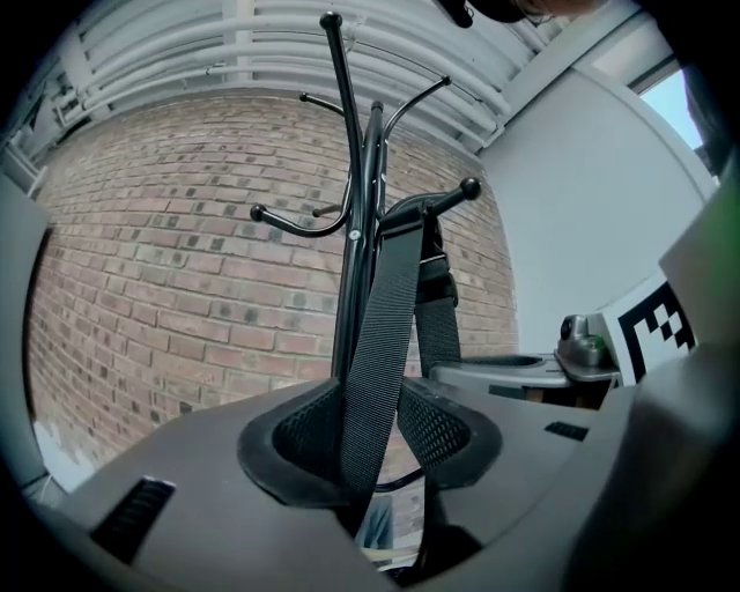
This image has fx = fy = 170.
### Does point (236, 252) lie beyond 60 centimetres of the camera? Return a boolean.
False

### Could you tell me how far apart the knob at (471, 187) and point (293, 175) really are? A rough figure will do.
Straight-line distance, the knob at (471, 187) to point (293, 175): 60 centimetres.

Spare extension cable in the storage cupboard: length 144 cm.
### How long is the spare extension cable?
The spare extension cable is 144 cm long.

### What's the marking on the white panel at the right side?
It has a black and white blocky square pattern, like a fiducial marker.

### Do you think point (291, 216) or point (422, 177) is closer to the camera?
Between point (291, 216) and point (422, 177), the one that comes first in depth is point (291, 216).

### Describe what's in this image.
A fisheye view from a gripper shows black webbing hanging on a black metal coat rack, with a brick wall behind it and white pipes overhead.

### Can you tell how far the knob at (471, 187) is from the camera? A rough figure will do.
The distance from the camera to the knob at (471, 187) is 12 centimetres.

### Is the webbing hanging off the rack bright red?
No, it's black.

